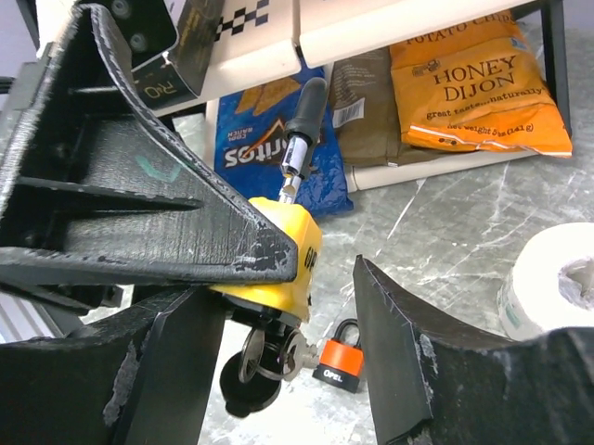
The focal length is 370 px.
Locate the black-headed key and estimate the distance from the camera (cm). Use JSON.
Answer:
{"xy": [247, 375], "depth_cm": 12.4}

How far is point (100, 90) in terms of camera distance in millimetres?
121

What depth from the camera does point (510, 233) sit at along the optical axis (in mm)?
392

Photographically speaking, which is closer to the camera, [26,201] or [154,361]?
[154,361]

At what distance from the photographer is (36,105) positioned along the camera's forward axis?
0.358 ft

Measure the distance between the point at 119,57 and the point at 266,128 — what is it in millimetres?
369

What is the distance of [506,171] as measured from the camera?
1.385 ft

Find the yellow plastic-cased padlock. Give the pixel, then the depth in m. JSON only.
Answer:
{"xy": [303, 244], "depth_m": 0.116}

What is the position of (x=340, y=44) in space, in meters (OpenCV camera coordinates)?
(0.028, -0.137, 0.283)

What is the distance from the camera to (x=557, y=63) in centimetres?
38.0

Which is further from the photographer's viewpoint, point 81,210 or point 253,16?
point 253,16

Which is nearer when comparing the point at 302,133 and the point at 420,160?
the point at 302,133

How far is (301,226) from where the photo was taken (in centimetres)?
11.6

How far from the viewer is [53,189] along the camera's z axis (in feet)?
0.334

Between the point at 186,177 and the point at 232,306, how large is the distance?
0.146 feet

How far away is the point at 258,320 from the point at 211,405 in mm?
361

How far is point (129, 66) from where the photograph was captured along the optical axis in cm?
13.7

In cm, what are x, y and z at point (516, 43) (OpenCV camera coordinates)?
(24.8, -20.7, 42.1)

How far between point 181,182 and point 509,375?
101mm
